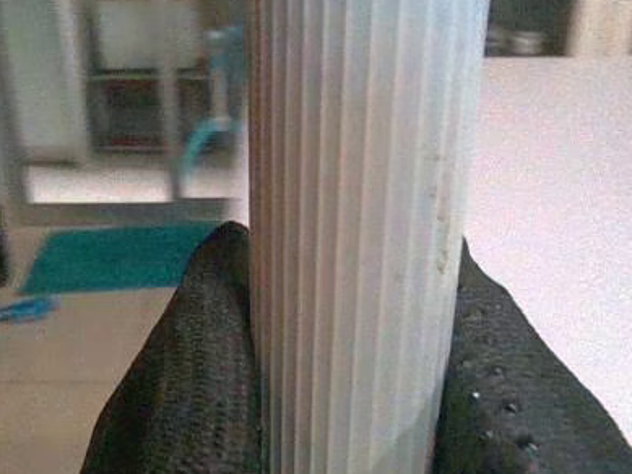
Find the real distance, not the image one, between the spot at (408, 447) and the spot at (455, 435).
0.3 inches

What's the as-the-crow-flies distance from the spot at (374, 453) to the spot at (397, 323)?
0.6 inches

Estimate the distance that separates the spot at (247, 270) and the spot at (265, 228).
0.5 inches

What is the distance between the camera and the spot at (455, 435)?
2.5 inches

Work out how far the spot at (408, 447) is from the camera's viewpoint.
2.7 inches

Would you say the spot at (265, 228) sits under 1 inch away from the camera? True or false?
False

